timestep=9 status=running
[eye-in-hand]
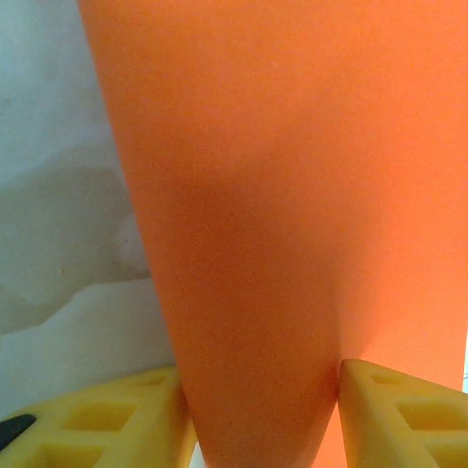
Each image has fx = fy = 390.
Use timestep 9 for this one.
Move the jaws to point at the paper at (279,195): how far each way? Right 0.3 centimeters, up 4.5 centimeters.
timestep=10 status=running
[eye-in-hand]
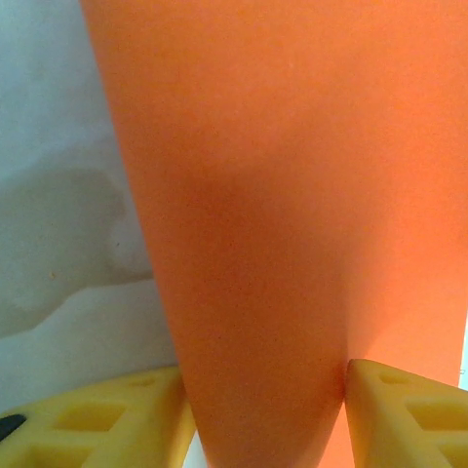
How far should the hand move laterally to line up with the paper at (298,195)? Right 0.7 centimeters.
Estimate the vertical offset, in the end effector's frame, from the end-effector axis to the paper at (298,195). Up 4.5 centimeters.
